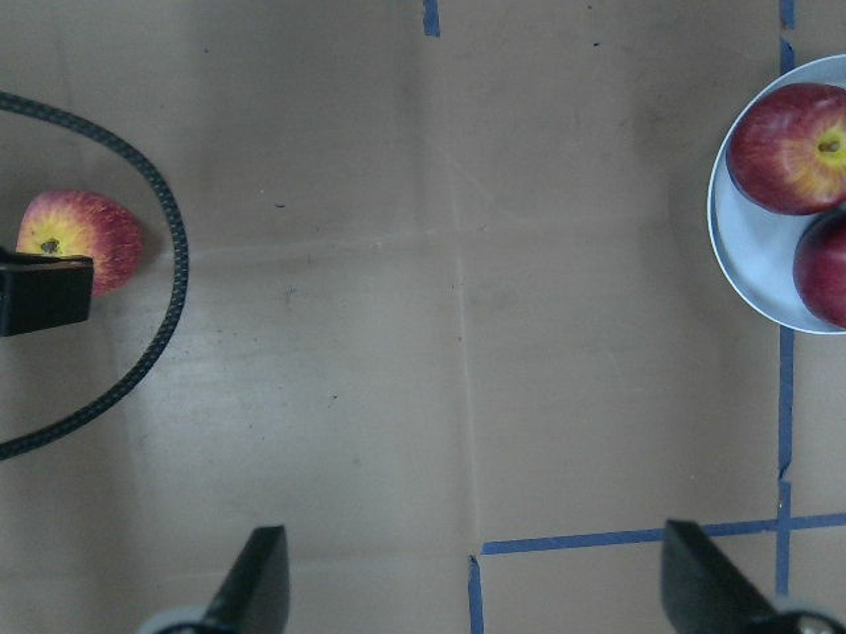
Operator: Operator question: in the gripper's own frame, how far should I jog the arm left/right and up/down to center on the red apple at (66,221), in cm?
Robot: The alignment correction needed for the red apple at (66,221) in the end effector's frame is 22.9 cm to the left and 9.2 cm up.
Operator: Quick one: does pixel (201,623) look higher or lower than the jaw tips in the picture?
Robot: In the picture, pixel (201,623) appears lower than the jaw tips.
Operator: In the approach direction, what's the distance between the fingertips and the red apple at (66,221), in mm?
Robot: Around 220 mm forward.
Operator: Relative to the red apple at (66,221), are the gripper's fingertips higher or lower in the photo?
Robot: In the photo, the gripper's fingertips appear lower than the red apple at (66,221).
